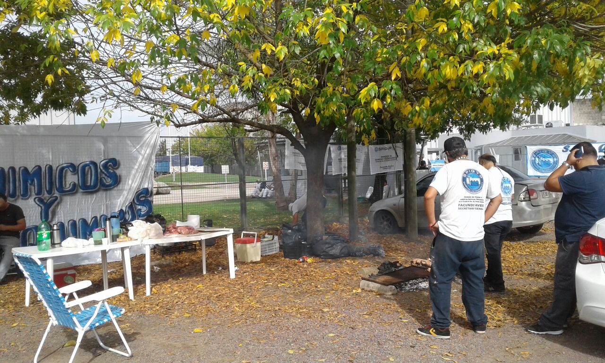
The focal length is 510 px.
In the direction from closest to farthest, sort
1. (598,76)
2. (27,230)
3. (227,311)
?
(227,311), (598,76), (27,230)

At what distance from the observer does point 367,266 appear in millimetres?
8141

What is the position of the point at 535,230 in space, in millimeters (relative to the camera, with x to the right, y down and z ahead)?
(5193, 1100, 11258)

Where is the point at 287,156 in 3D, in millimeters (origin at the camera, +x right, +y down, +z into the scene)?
(-326, -543, 11062)

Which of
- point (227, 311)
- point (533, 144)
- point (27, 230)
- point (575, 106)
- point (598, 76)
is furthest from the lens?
point (575, 106)

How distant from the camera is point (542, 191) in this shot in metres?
10.2

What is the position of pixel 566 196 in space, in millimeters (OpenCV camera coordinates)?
(2597, 147, 4984)

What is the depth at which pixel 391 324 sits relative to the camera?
540 cm

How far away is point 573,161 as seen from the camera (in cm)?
495

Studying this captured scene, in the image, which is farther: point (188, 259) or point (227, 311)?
point (188, 259)

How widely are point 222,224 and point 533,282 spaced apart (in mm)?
6843

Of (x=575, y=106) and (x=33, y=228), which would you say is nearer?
(x=33, y=228)

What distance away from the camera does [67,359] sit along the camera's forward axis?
4742 mm

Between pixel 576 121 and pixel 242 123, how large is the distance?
42.0 metres

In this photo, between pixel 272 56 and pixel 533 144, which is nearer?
pixel 272 56

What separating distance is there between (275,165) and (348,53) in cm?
616

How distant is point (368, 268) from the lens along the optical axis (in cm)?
763

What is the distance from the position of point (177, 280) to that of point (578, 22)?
7482 millimetres

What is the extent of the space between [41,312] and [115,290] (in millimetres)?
2307

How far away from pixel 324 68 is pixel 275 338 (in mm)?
5112

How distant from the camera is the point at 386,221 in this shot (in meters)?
11.8

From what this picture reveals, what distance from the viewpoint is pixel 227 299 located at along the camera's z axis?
6.57 meters

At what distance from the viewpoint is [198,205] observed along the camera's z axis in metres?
12.4
